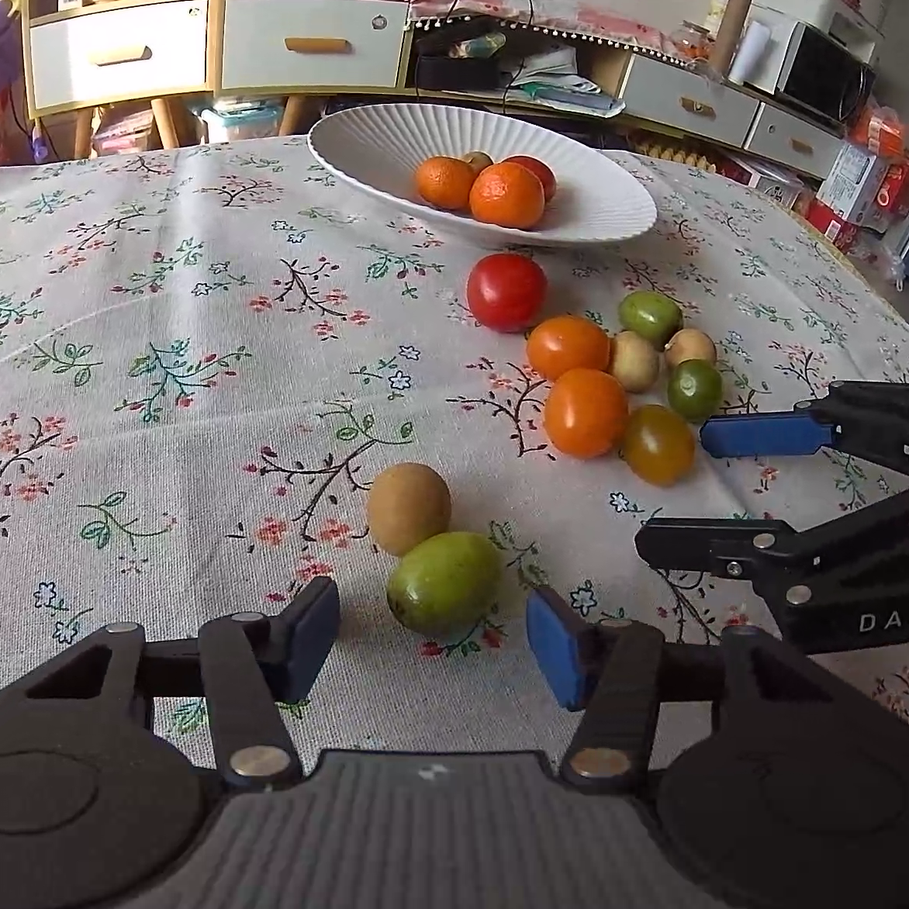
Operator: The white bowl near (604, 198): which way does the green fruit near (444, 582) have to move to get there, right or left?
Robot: Right
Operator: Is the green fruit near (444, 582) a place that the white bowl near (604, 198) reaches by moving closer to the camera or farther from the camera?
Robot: Closer
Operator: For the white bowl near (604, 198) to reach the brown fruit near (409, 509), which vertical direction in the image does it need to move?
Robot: Down
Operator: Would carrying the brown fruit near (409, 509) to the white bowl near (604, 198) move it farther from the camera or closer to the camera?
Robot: Farther
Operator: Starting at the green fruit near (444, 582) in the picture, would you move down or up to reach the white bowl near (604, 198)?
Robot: Up
